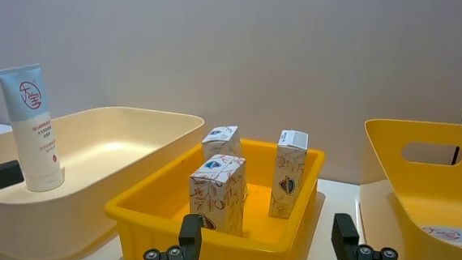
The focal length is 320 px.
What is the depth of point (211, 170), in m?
0.300
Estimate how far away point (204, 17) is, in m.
0.506
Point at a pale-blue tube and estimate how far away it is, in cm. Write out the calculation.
Location: (32, 128)
Opposite edges: (18, 67), (45, 191)
Size in pixels = √((45 - 18)² + (191 - 67)²) = 127 px
Actual size ≈ 17.5 cm
Depth = focal length × actual size / size in pixels = 320 × 17.5 / 127 = 44.1 cm
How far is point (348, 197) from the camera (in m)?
0.474
